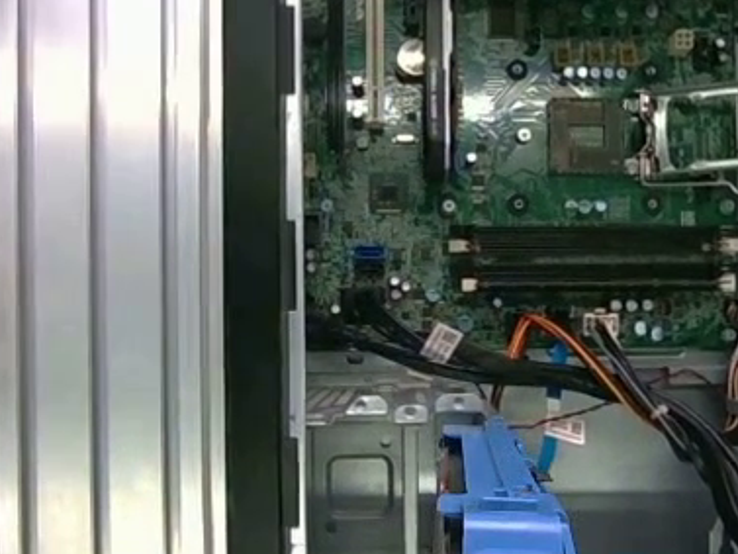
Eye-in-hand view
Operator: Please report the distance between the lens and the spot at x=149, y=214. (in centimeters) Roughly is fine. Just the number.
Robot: 46
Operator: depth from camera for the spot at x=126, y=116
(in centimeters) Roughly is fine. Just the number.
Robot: 46
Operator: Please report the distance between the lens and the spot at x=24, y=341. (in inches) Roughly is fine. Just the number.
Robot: 18
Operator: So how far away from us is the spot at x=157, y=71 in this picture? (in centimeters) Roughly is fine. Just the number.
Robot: 46
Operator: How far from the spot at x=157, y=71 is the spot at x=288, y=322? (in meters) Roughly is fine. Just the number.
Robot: 0.25
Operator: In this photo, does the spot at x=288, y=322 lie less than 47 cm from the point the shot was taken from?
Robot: Yes
